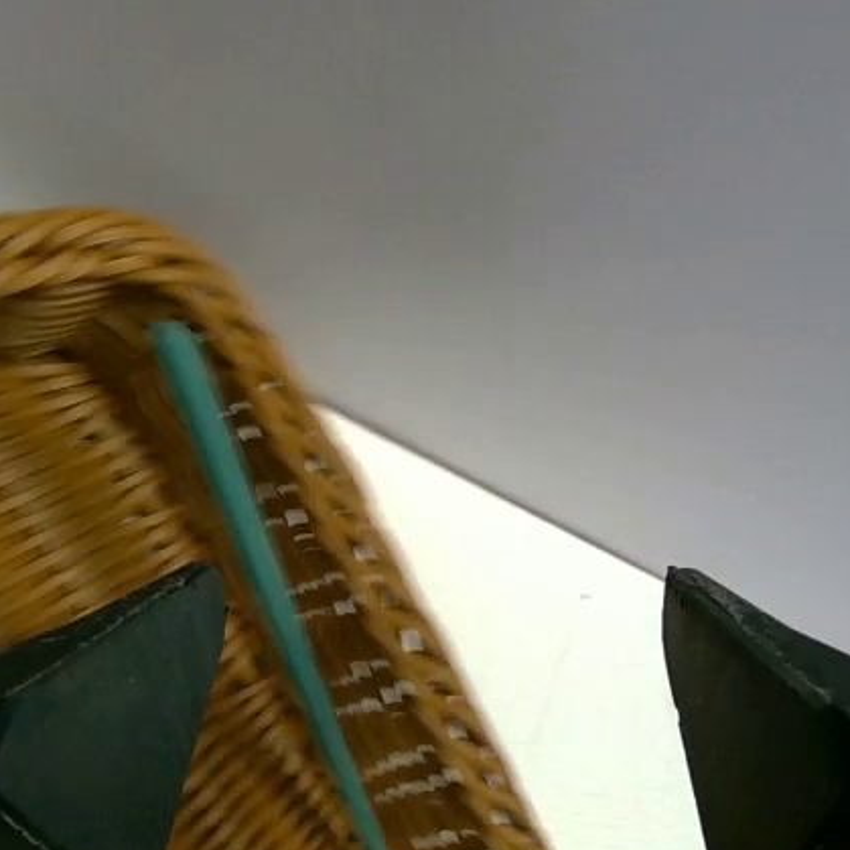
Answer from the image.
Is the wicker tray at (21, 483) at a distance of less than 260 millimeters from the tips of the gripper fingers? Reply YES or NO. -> YES
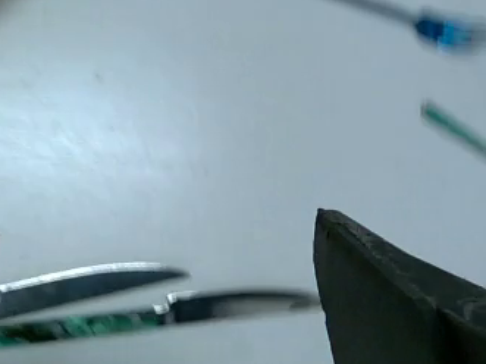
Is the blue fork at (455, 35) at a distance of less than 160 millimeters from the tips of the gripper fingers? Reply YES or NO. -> NO
